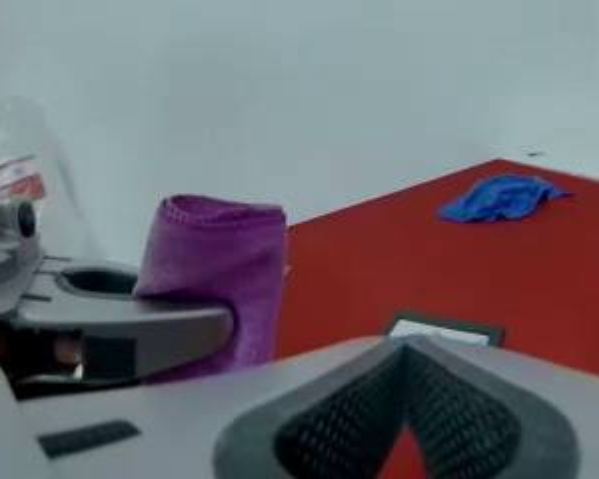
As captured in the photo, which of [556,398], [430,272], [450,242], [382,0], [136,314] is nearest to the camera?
[556,398]

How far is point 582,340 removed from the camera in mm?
241

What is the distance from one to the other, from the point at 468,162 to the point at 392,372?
3.250ft

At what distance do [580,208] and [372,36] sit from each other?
0.729 m

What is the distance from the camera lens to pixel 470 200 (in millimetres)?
642

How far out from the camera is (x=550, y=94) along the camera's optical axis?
0.792 m

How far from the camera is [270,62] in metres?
0.765

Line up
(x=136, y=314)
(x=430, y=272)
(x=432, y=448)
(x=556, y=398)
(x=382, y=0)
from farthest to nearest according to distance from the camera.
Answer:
(x=382, y=0) > (x=430, y=272) > (x=136, y=314) > (x=432, y=448) > (x=556, y=398)

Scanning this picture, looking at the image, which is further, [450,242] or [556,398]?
[450,242]

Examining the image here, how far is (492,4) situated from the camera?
0.684 metres

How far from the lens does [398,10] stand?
2.326 ft

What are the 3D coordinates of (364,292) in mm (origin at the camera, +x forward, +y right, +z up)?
(505, 106, -91)

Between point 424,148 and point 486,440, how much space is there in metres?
0.931

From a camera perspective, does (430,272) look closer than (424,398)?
No

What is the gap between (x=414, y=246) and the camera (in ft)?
1.892

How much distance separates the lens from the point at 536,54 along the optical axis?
739mm

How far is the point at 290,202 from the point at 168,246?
764 mm

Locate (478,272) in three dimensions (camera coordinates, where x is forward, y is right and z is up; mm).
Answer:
(428, 280, -62)

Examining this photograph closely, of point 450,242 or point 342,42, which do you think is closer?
point 450,242

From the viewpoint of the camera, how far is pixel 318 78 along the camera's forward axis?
784 millimetres

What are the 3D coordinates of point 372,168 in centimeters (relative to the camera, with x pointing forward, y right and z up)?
(88.0, 21.5, 21.4)

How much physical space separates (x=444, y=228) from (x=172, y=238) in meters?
0.583

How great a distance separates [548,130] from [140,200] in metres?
1.435
